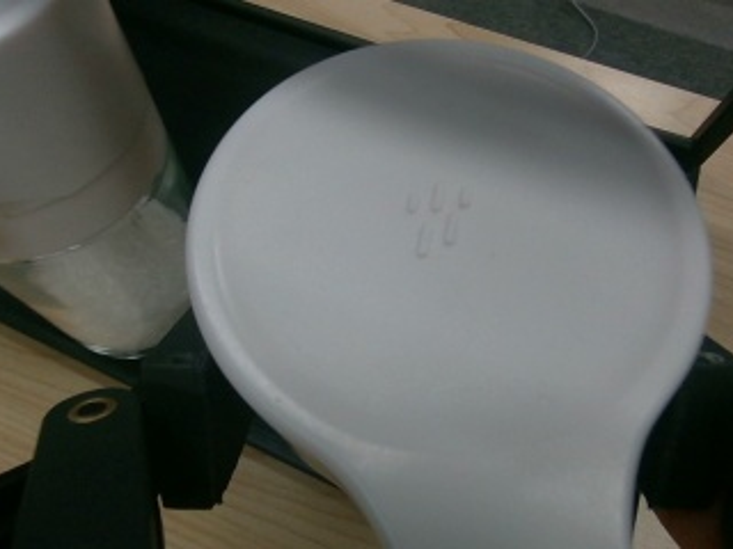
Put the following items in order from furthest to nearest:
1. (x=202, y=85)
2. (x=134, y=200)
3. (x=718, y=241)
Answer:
(x=202, y=85) > (x=718, y=241) > (x=134, y=200)

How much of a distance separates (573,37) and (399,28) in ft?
3.771

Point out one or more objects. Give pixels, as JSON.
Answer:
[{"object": "white-lidded glass jar", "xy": [99, 284]}]

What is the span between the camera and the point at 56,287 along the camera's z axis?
0.412 feet

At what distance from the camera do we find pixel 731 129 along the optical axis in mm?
209

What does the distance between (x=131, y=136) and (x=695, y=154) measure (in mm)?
233

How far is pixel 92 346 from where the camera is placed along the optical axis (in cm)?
17.0

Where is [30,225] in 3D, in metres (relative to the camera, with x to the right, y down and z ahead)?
(-0.068, -0.010, 0.102)

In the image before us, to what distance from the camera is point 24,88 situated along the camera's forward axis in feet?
0.276

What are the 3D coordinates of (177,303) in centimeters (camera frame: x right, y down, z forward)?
(-6.0, 0.9, 16.0)

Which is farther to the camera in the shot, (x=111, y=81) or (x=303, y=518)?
(x=303, y=518)

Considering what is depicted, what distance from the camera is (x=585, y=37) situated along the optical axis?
121.9 centimetres

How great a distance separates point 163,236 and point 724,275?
0.228 meters

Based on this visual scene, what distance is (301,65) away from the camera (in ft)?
0.848

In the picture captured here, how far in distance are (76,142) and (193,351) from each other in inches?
2.14

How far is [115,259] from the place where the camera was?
127mm

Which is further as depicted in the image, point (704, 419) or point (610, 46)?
point (610, 46)

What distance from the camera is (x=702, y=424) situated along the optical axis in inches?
2.73
